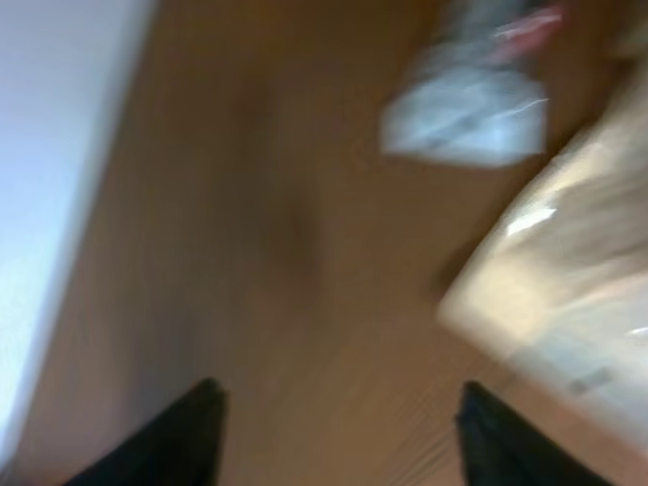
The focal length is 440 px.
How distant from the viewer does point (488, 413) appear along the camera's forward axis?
0.07 metres

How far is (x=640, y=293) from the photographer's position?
8.07 inches

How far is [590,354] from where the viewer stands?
8.84 inches

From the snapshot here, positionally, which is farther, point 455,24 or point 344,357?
point 344,357

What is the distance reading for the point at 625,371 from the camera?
0.710 feet

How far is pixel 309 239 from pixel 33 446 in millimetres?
479

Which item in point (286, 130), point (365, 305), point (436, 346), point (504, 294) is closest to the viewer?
point (504, 294)

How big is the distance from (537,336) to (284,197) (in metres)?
0.19

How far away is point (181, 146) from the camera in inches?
14.90

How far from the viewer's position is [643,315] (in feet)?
0.68

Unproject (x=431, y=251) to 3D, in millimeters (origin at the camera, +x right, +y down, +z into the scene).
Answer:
(67, 5, 272)

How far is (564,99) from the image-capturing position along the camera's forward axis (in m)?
0.23

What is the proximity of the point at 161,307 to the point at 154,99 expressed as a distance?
18.7 centimetres

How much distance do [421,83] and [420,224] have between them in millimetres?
87

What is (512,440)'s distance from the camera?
65mm

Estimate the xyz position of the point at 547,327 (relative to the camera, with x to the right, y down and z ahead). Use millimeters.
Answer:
(123, 46, 236)

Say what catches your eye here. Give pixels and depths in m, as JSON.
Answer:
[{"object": "white wall", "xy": [4, 203], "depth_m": 0.431}, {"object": "small white packet", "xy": [467, 115], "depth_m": 0.253}, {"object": "pale plastic bag", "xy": [625, 297], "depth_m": 0.210}]

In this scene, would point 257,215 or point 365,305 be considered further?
point 257,215
